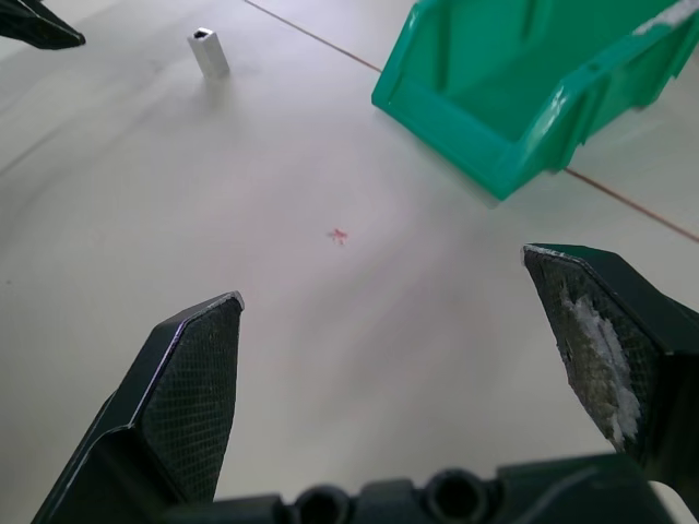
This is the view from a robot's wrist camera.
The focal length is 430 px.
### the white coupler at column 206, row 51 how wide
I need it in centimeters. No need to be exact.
Approx. 2 centimeters

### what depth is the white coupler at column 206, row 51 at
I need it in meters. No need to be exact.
Approx. 0.35 meters

